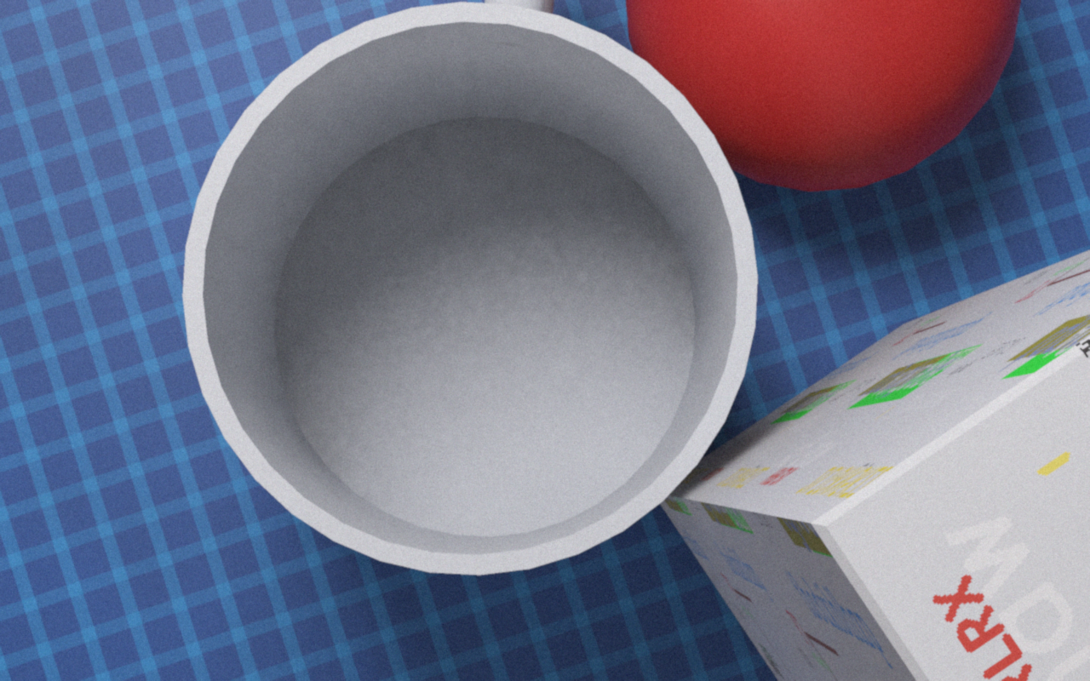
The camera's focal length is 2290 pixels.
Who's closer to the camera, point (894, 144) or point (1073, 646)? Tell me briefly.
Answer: The closer one is point (1073, 646).
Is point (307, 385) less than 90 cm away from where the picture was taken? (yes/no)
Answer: Yes
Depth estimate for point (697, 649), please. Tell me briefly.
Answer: Looks like 43.9 cm.
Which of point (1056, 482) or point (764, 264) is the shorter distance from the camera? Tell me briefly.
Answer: Point (1056, 482).
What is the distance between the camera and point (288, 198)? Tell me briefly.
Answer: Maybe 40.9 cm.
